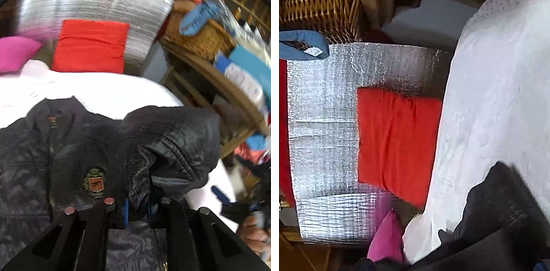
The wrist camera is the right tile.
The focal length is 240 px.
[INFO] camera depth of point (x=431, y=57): 35.2 in
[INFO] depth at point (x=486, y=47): 15.5 in
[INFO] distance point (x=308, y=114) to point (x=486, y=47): 30.4 in
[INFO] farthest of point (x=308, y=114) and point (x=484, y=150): point (x=308, y=114)
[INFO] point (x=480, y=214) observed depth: 10.4 in
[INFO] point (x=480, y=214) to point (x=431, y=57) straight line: 29.6 in
